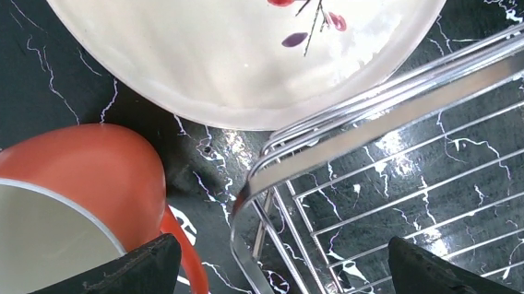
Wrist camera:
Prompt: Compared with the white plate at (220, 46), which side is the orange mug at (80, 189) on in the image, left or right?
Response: left

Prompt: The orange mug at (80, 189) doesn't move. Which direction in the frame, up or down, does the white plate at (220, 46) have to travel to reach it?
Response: down

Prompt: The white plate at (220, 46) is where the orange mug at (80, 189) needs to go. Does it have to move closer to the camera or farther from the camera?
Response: farther

